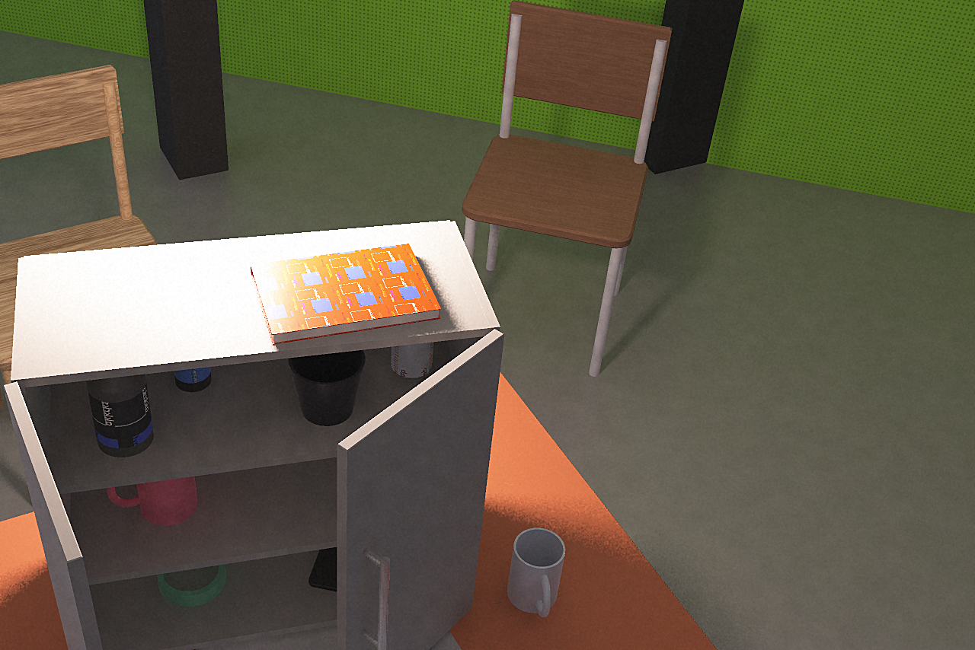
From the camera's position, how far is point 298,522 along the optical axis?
148.7cm

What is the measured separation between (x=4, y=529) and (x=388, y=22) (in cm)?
277.1

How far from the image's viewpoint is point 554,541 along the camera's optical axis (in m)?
1.615

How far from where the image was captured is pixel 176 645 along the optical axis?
1520 millimetres

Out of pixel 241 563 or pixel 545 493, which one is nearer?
pixel 241 563

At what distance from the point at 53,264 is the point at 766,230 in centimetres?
285.8

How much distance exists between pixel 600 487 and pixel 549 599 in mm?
1305

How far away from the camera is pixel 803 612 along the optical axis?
102.29 inches

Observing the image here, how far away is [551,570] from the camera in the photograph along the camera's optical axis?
5.145ft

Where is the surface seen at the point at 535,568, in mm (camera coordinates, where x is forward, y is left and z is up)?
(1562, -64, -330)

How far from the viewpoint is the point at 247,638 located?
1.546 metres

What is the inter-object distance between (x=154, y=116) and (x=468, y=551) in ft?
9.726

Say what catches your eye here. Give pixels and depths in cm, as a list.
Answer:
- mug (532,580): 157.7 cm
- book (343,293): 130.8 cm

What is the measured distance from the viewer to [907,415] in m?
3.145

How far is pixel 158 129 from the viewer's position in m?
3.827

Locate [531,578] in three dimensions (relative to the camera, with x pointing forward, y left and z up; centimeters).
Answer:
(157.5, -6.0, -34.6)

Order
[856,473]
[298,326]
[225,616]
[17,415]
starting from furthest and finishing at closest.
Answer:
[856,473] > [225,616] > [298,326] > [17,415]

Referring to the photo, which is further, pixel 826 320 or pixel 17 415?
pixel 826 320
